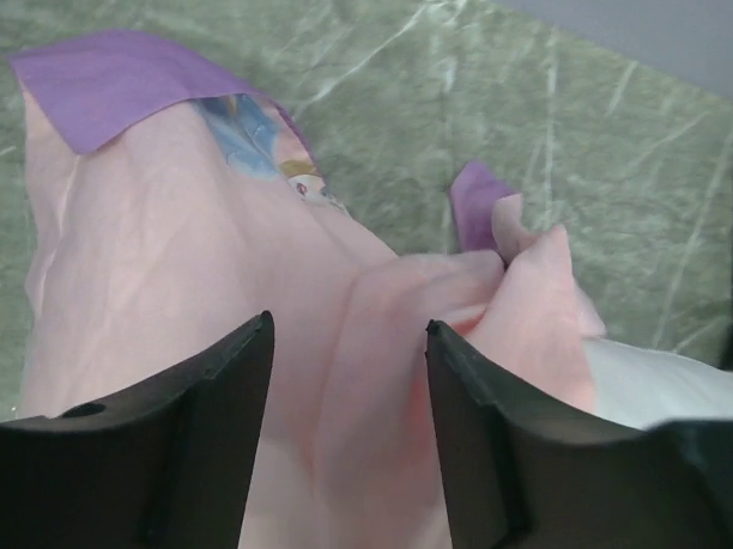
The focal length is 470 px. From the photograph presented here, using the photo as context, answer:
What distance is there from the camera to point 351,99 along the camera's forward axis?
14.06 inches

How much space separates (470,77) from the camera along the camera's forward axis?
38.6cm

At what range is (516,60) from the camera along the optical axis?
39.8 centimetres

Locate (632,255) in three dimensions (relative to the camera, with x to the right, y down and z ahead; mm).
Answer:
(254, -18, 442)

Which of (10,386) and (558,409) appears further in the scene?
(10,386)

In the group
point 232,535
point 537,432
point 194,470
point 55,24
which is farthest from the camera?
point 55,24

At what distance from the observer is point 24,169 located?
0.296 meters

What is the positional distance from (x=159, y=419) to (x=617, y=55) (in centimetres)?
49.9

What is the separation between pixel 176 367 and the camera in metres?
0.101

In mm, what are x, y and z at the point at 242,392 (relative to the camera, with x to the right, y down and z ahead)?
(-31, 29, 116)

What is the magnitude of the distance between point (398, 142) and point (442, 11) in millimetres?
116

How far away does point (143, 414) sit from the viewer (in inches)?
2.82

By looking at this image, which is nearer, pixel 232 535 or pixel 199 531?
pixel 199 531

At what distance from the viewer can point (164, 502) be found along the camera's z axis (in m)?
0.074

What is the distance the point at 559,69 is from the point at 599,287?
0.657 feet

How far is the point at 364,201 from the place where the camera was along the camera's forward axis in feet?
1.192

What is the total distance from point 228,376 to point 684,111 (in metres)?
0.526
